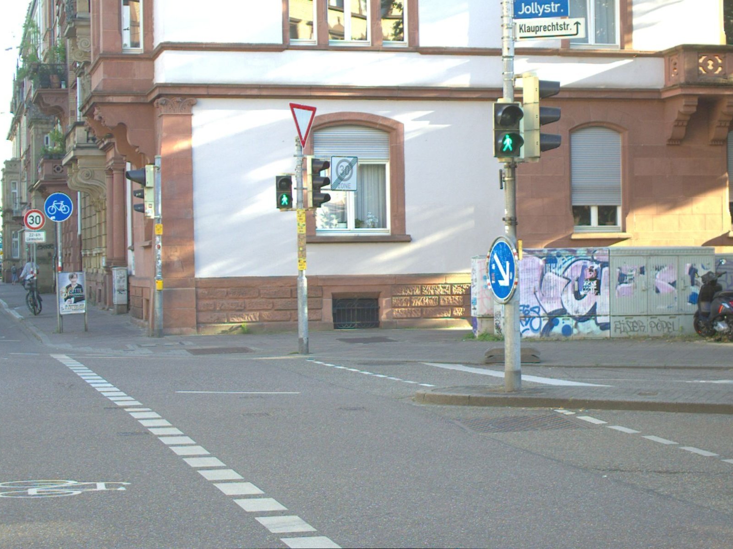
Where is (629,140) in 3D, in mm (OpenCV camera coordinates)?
(5488, -2788, 32844)

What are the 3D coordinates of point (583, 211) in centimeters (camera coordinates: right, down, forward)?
(449, -130, 3248)

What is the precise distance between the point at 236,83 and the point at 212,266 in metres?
3.62

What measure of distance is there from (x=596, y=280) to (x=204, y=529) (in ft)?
65.7

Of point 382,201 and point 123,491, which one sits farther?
point 382,201

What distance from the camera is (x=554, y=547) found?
26.9ft

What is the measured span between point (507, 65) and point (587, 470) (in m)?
21.7

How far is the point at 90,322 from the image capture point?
3635cm

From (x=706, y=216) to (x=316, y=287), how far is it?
10.8 meters

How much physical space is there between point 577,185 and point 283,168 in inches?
242

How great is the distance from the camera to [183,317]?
30.5m

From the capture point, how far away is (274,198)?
3107cm

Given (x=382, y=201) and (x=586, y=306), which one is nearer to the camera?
(x=586, y=306)

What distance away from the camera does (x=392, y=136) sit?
31871 millimetres

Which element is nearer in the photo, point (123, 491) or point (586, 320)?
point (123, 491)

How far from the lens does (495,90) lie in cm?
3190

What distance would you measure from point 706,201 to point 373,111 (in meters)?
7.39

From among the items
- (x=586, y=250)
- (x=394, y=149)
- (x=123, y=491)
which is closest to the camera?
(x=123, y=491)

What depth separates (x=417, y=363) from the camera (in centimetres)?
2398

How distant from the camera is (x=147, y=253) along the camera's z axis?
119ft

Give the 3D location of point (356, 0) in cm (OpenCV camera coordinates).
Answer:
(-20, -551, 3166)

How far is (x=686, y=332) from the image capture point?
2826cm

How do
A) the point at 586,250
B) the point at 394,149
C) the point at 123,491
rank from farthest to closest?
the point at 394,149, the point at 586,250, the point at 123,491
